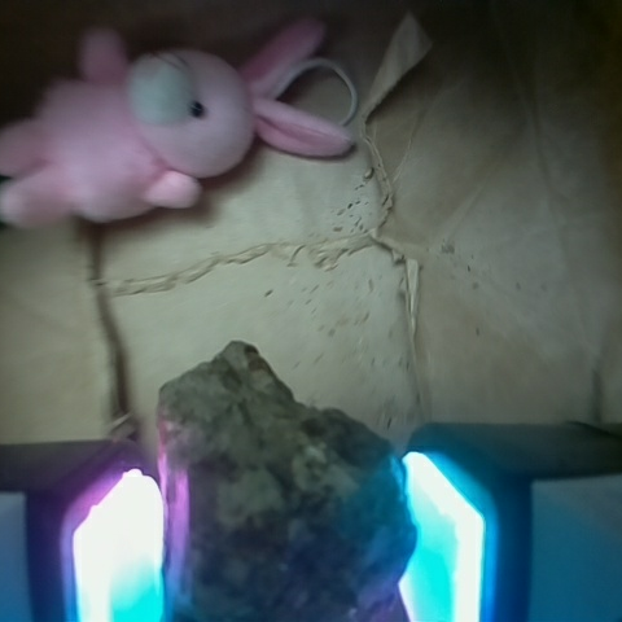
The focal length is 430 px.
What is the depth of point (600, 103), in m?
0.118
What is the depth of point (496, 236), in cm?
14.0
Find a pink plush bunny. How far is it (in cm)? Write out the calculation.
Pixel: (121, 141)
Endpoints: (150, 54), (177, 207)
Size in pixels = √((177 - 150)² + (207 - 54)²) = 155 px
Actual size ≈ 4.3 cm
Distance = focal length × actual size / size in pixels = 430 × 4.3 / 155 = 11.9 cm
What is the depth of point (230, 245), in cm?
15.2
